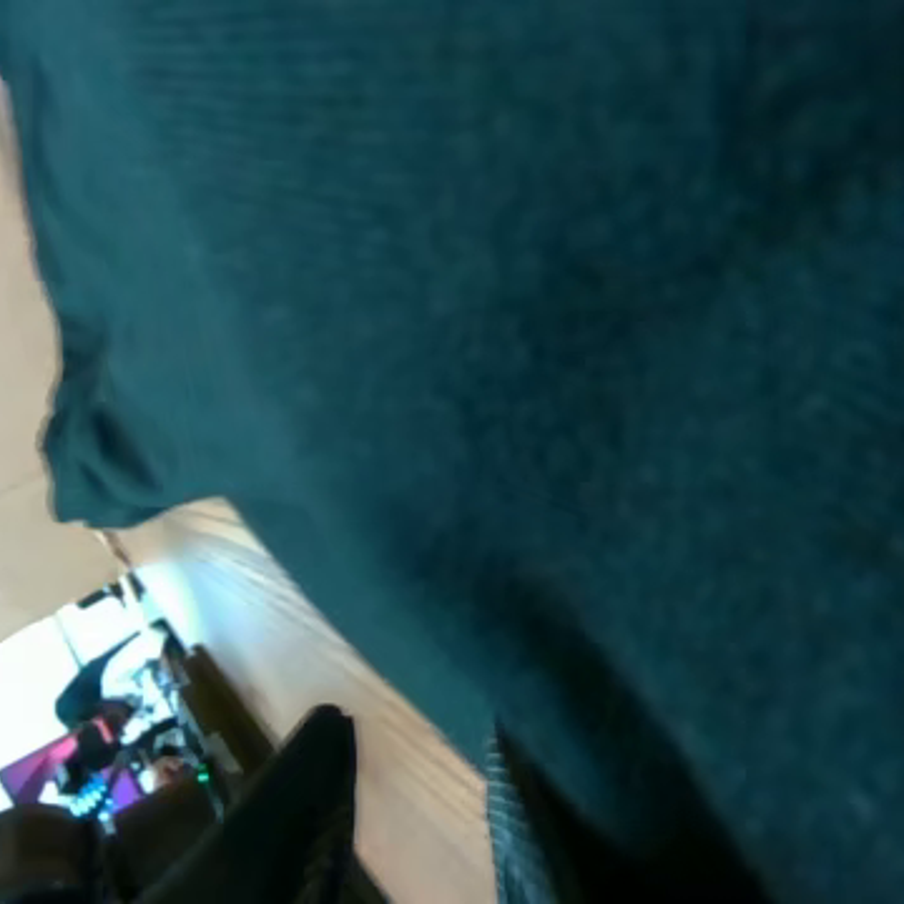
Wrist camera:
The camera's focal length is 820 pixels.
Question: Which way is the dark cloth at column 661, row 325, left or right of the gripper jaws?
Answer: right

